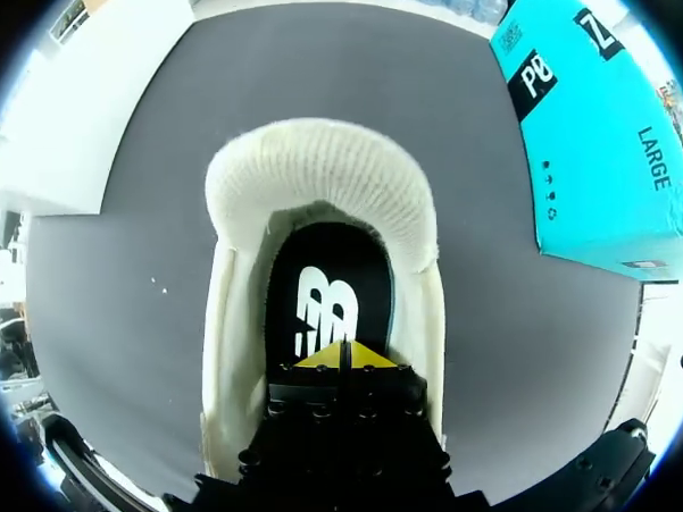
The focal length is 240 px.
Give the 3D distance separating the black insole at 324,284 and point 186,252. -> 10.3 cm.
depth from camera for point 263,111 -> 15.6 cm.
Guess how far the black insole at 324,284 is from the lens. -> 13.2 cm.
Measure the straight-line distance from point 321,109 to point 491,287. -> 18.2 cm.
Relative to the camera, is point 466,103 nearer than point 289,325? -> Nope.
